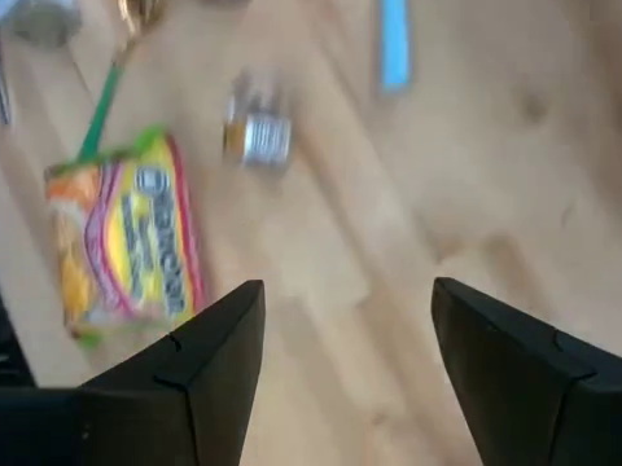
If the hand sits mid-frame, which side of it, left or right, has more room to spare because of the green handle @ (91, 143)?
Right.
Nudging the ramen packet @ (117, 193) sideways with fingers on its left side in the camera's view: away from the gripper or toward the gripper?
Toward the gripper.
